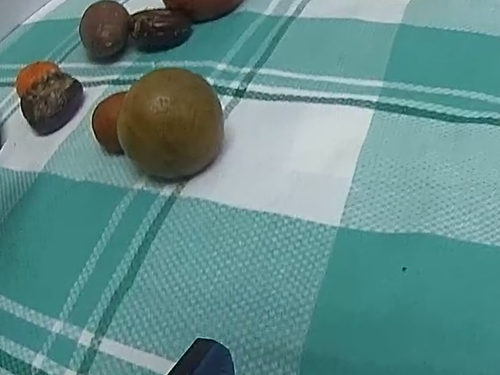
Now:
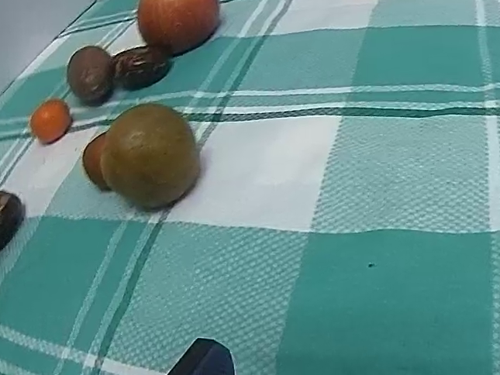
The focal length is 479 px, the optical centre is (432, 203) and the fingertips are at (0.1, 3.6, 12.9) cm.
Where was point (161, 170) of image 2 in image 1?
[186, 140]
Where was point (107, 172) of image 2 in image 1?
[123, 134]
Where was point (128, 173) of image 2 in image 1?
[150, 138]
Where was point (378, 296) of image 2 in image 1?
[412, 301]
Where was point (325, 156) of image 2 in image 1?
[356, 149]
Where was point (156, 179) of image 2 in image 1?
[178, 149]
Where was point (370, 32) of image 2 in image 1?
[403, 30]
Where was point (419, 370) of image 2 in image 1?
out of view
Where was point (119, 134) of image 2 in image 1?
[143, 95]
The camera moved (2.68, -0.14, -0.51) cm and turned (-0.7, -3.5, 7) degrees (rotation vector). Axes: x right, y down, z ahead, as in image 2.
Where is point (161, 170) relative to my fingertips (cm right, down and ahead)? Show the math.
In image 1: (186, 140)
Lens distortion: too large to triangulate
Depth ≈ 18.7 cm
Right of the camera ≈ -12.0 cm
Down from the camera ≈ -1.5 cm
Offset = (right, down, depth) − fingertips = (-12.0, -1.5, 18.7) − (0.1, 3.6, 12.9) = (-12.1, -5.1, 5.8) cm
Between the fingers? no
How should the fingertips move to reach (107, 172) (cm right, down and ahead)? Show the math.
In image 1: (123, 134)
Lens distortion: too large to triangulate
Depth ≈ 18.1 cm
Right of the camera ≈ -14.8 cm
Down from the camera ≈ -1.4 cm
Offset = (right, down, depth) − fingertips = (-14.8, -1.4, 18.1) − (0.1, 3.6, 12.9) = (-14.9, -5.0, 5.2) cm
Between the fingers? no
